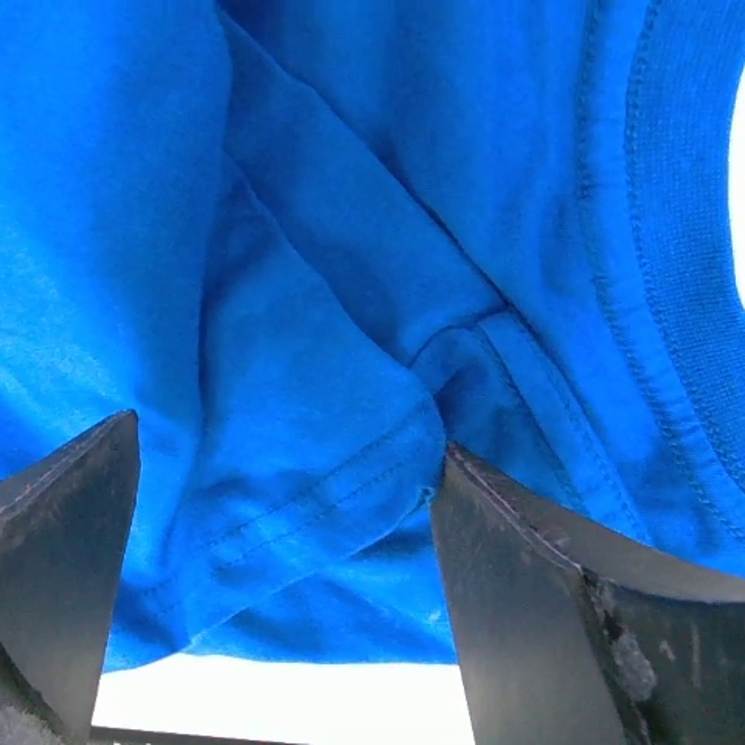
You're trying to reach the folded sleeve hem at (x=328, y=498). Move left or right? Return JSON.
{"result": "right"}
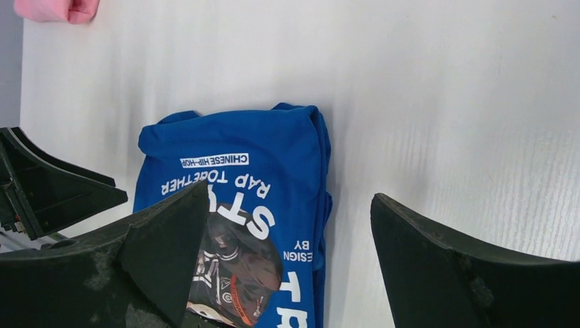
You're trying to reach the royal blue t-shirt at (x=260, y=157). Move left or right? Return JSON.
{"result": "left"}
